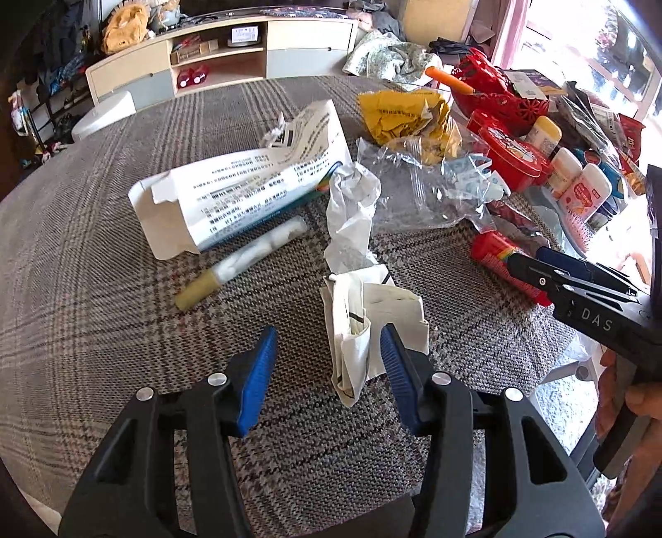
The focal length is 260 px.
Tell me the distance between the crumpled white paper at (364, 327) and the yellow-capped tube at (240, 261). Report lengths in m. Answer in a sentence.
A string stretched from the crumpled white paper at (364, 327) to the yellow-capped tube at (240, 261) would measure 0.085m.
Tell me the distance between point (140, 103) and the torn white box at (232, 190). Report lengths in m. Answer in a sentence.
A string stretched from point (140, 103) to the torn white box at (232, 190) would measure 1.429m.
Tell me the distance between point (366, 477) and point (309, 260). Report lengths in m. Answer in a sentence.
A string stretched from point (366, 477) to point (309, 260) would measure 0.140m.
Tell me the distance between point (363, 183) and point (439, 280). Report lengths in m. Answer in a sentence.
A string stretched from point (363, 183) to point (439, 280) would measure 0.088m.
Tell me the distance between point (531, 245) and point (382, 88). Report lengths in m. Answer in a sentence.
A string stretched from point (531, 245) to point (382, 88) would measure 0.364m.
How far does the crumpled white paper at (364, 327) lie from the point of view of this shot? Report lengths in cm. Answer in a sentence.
The crumpled white paper at (364, 327) is at a depth of 11.8cm.
